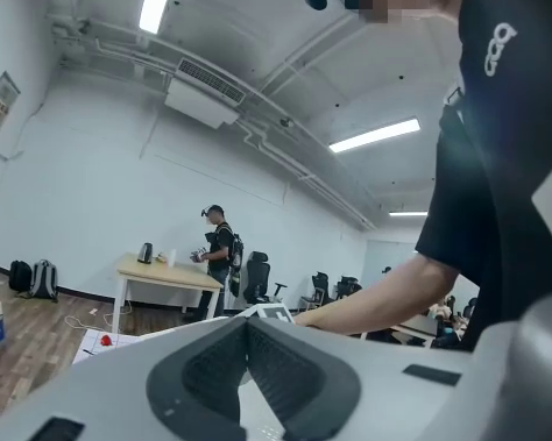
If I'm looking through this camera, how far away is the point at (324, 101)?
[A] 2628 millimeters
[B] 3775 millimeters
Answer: [A] 2628 millimeters
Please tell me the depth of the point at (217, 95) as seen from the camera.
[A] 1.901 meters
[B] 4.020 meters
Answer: [A] 1.901 meters
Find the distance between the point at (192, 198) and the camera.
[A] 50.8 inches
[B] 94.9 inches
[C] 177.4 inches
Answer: [B] 94.9 inches
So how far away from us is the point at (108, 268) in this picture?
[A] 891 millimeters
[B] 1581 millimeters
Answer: [B] 1581 millimeters
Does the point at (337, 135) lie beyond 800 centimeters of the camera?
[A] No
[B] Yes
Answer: [A] No
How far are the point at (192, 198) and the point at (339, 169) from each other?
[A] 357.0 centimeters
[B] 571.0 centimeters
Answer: [A] 357.0 centimeters
